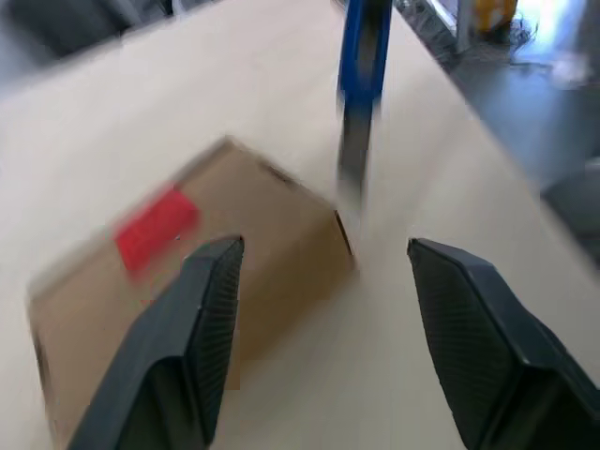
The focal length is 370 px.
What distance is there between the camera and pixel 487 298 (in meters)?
0.065

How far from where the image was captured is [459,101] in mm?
303

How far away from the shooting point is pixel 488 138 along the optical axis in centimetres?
26.8

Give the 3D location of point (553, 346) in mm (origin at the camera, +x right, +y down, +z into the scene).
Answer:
(41, 20, 59)

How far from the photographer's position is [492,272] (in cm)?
7.1

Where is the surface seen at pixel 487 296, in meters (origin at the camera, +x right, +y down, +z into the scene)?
(0.033, 0.012, 0.065)

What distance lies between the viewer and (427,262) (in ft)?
0.300

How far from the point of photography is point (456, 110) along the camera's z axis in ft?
0.975

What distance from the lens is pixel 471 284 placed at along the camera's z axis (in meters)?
0.069

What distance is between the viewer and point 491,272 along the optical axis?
71mm

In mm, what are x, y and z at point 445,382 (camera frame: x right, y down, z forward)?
(31, 33, 77)

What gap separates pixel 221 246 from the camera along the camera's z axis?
0.086 m
